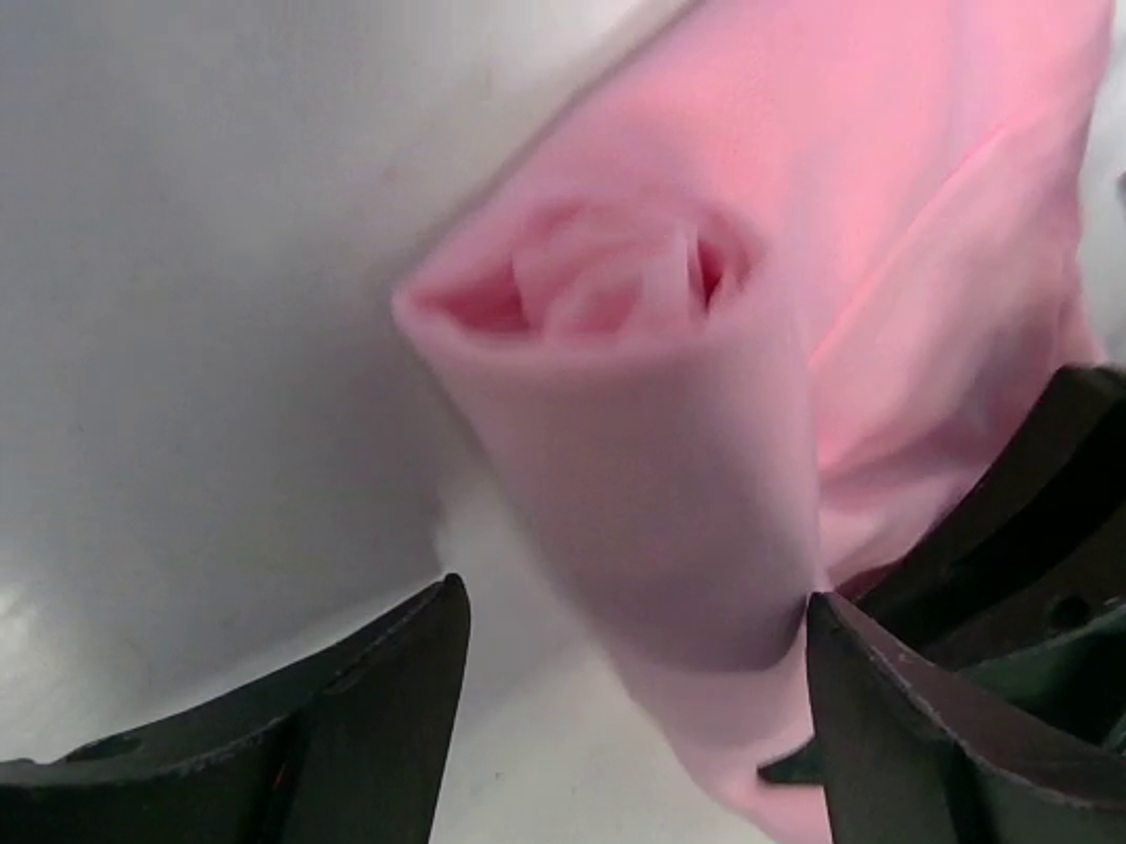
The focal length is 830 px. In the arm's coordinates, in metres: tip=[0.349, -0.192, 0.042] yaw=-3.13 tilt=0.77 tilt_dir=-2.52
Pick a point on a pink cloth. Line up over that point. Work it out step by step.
Pink cloth: pixel (763, 303)
Spot straight below the gripper: (629, 601)
Offset right in the picture: about 0.014 m
Offset up in the picture: about 0.056 m
Picture right, in the arm's axes = (cos(yaw), sin(yaw)) = (cos(-3.13), sin(-3.13)) = (-1.000, -0.012)
Picture up, in the arm's axes = (-sin(yaw), cos(yaw)) = (0.012, -1.000)
Move = offset right * picture right + offset up * picture up = 0.014 * (-1.000, -0.012) + 0.056 * (0.012, -1.000) = (-0.013, -0.056) m
New position = tip + move = (0.349, -0.192) + (-0.013, -0.056) = (0.336, -0.248) m
Length of the move = sqrt((-0.013)^2 + (-0.056)^2) = 0.057 m
Lined up before the move (within 0.02 m)? 0.057 >= 0.02, so no
